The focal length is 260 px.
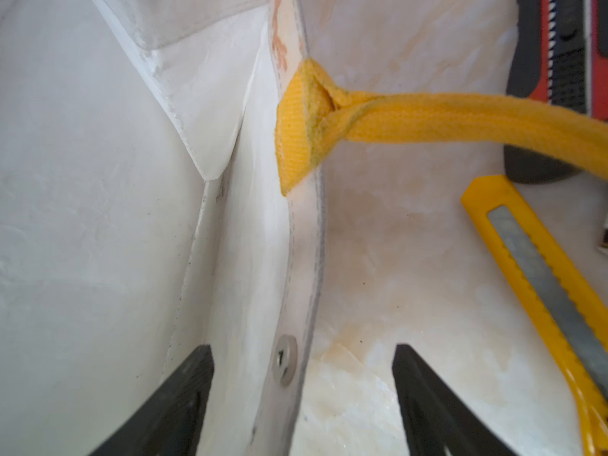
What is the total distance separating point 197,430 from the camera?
86 millimetres

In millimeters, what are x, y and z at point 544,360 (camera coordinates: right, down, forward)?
(117, 60, 127)

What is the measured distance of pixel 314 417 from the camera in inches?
9.12

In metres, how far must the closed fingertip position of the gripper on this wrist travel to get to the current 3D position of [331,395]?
0.147

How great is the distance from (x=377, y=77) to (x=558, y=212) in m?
0.135

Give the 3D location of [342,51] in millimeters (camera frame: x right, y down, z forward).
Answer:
(31, -135, 205)

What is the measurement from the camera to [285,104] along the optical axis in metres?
0.104

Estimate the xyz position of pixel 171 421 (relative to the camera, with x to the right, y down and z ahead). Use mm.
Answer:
(-36, 49, 71)

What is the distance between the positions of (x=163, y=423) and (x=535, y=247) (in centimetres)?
16.3

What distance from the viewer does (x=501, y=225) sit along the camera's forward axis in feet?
0.439

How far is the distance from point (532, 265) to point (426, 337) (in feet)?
0.232

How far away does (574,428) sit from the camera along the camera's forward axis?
12.1 cm

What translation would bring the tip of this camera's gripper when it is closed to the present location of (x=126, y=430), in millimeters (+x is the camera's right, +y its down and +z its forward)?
(-42, -3, -35)

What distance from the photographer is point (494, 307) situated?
5.55 inches

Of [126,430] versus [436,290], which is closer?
[126,430]

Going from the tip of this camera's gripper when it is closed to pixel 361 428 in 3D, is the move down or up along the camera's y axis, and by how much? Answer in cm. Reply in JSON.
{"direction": "down", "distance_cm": 9.3}

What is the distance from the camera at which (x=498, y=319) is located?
0.457 ft

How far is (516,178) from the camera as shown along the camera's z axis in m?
0.126

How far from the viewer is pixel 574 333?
0.116 metres

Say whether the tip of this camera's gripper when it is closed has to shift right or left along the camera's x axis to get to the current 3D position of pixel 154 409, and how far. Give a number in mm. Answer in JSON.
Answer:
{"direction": "left", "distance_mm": 39}

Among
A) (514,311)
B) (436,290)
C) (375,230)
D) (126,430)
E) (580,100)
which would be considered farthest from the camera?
(375,230)

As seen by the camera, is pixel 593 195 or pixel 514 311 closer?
pixel 593 195

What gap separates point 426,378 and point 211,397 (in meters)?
0.184

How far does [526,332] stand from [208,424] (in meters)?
0.209

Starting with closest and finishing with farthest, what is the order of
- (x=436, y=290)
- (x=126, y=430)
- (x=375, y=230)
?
(x=126, y=430) < (x=436, y=290) < (x=375, y=230)

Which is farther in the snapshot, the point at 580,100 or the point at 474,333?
the point at 474,333

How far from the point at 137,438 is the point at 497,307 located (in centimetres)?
16.4
